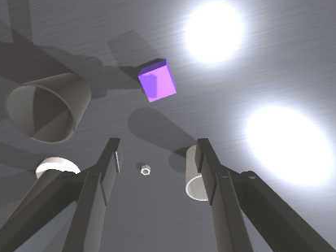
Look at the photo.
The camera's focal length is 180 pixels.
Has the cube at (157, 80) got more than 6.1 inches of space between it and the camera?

Yes.

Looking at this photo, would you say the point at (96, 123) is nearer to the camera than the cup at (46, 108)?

No.

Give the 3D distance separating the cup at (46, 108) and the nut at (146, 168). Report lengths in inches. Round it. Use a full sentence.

The segment joining the cup at (46, 108) and the nut at (146, 168) has a length of 9 inches.

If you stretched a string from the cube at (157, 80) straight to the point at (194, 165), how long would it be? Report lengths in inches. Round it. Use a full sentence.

Going straight from the cube at (157, 80) to the point at (194, 165) covers 6 inches.

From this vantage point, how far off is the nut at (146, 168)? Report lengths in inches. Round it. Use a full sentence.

The nut at (146, 168) has a depth from the camera of 16 inches.

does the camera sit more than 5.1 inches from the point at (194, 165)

Yes.

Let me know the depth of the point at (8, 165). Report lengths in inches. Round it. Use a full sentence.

The point at (8, 165) appears at a camera distance of 16 inches.

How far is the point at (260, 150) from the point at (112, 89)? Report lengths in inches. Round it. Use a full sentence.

distance from the point at (260, 150) to the point at (112, 89) is roughly 13 inches

